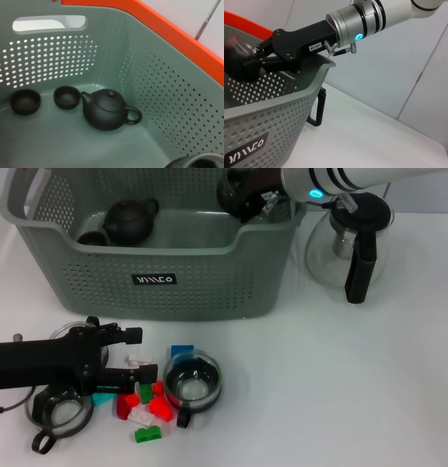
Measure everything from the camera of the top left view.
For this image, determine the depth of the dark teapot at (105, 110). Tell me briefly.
It's 35.9 cm away.
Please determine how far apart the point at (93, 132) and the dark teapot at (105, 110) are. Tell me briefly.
~4.5 cm
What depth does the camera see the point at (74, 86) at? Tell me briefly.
Around 42.6 cm.
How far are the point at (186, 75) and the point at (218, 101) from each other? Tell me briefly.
The distance is about 5.5 cm.
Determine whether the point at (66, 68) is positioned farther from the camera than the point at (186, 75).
Yep.
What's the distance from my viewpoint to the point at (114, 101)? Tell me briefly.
I'd say 37.3 cm.
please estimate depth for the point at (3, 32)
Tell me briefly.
I'd say 27.7 cm.
